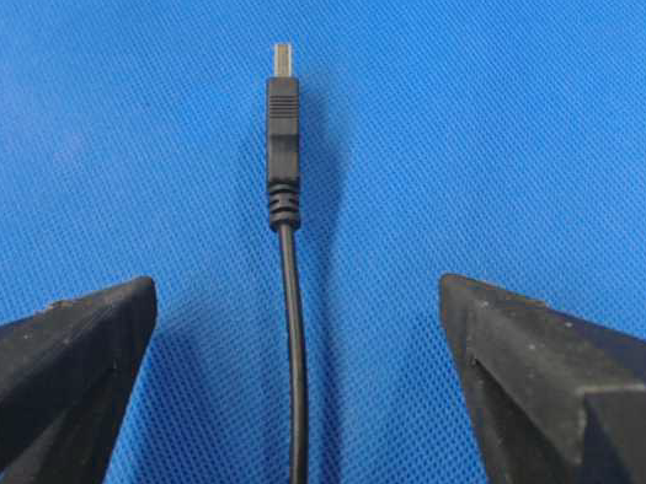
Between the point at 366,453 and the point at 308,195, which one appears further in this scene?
the point at 308,195

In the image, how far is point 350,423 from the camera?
15.1 cm

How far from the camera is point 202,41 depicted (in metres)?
0.197

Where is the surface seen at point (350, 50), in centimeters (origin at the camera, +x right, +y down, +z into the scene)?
(0.6, -4.6, 19.3)

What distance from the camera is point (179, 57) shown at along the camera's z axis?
195 millimetres

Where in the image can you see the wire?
(294, 324)

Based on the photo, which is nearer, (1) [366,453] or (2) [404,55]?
(1) [366,453]

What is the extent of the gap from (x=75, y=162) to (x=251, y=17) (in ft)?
0.187

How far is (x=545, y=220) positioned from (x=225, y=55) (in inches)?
3.34

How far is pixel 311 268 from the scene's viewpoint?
166 millimetres

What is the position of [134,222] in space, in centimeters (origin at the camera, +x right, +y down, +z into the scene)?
(-4.1, -0.4, 17.3)

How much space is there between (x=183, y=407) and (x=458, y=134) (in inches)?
3.31

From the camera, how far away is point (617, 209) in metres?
0.169

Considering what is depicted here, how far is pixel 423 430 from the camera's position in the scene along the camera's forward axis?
150 millimetres

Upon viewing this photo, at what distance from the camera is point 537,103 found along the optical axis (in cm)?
18.3

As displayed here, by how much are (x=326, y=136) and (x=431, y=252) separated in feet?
0.120

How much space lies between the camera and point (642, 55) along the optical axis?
0.187 meters
